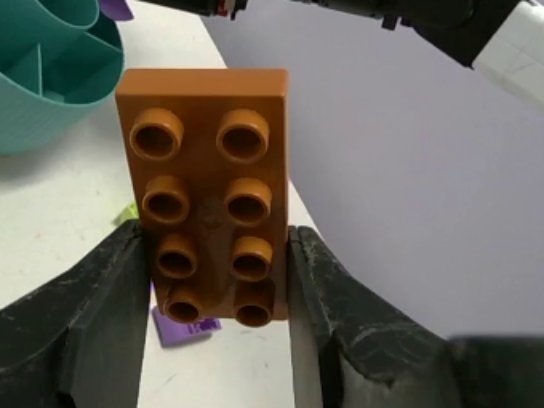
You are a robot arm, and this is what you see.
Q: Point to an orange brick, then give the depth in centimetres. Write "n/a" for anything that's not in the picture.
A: <212, 194>, 13 cm
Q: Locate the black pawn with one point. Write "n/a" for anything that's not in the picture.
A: n/a
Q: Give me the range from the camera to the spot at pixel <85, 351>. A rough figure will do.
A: approximately 9 cm
